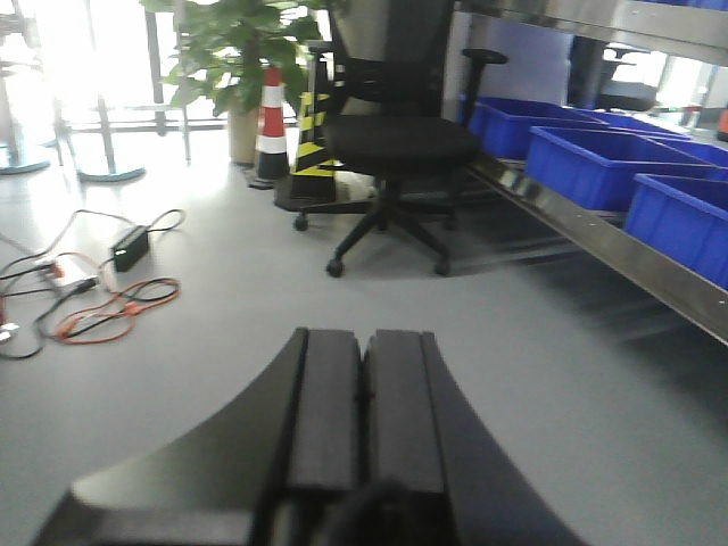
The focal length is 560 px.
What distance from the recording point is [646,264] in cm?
178.1

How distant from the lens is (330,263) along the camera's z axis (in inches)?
72.57

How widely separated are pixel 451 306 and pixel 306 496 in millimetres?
1694

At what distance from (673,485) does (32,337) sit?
1.58m

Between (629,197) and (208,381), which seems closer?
(208,381)

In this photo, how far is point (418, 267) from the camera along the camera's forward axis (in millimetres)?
1941

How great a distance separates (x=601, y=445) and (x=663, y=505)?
0.576 feet

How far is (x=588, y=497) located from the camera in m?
1.18

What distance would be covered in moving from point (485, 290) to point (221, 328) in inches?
33.50

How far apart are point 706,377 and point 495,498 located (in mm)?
1982

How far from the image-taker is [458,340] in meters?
1.58

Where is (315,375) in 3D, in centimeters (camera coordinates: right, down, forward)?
(-0.6, 2.3, 10.3)

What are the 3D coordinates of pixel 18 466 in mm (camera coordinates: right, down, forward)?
(-800, 530, 1365)

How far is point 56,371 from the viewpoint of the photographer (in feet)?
4.56

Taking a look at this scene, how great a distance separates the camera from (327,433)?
0.290 feet

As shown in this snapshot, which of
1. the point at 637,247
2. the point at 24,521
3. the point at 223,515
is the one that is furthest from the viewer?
the point at 637,247

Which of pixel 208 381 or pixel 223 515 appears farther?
pixel 208 381

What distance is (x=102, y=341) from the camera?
4.775 feet

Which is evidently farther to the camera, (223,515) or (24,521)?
(24,521)

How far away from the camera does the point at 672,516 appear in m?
1.26

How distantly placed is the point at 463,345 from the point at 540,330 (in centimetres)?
26.1

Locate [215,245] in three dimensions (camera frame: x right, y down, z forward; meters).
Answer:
(-0.476, -0.010, 1.990)

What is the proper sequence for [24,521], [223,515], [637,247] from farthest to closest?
[637,247]
[24,521]
[223,515]
